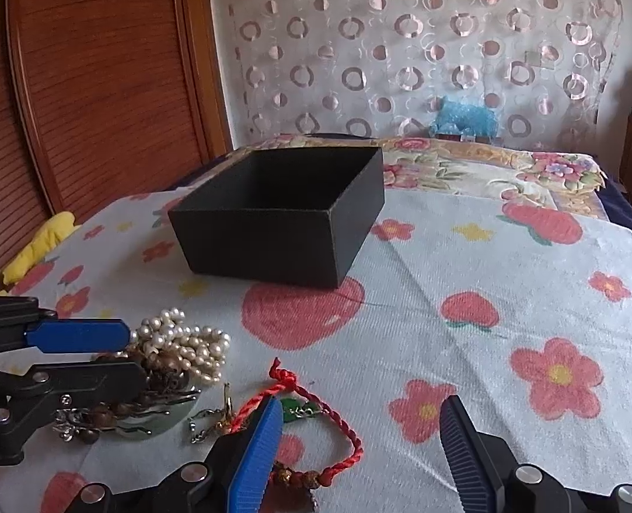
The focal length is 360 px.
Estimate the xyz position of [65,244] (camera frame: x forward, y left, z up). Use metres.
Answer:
(0.413, 0.351, 0.032)

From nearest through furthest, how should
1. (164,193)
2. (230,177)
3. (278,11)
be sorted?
(230,177) < (164,193) < (278,11)

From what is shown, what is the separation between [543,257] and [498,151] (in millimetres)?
1154

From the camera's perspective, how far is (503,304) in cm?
19.7

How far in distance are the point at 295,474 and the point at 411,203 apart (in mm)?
260

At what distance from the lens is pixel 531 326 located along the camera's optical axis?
178 millimetres

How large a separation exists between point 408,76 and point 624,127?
1.292 meters

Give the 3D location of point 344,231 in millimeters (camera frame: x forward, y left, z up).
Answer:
(225, -17, 16)

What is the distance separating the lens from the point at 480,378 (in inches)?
6.16

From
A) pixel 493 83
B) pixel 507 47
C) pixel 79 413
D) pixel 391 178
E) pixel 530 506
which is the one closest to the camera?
pixel 530 506

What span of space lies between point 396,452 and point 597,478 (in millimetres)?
95

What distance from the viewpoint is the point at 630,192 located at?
1389 mm

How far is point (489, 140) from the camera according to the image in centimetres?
166.1

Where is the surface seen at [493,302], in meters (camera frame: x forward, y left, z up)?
(0.199, -0.108, -0.026)

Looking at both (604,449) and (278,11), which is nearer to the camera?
(604,449)

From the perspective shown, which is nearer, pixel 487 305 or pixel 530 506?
pixel 530 506

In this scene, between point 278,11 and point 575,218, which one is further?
point 278,11

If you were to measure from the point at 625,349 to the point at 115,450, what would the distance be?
0.296 meters

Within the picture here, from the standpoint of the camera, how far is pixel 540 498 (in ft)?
0.167

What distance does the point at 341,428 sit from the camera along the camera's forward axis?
146 mm

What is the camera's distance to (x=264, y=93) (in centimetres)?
215.7

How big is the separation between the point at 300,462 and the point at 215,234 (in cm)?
15.9

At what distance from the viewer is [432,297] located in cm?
21.2
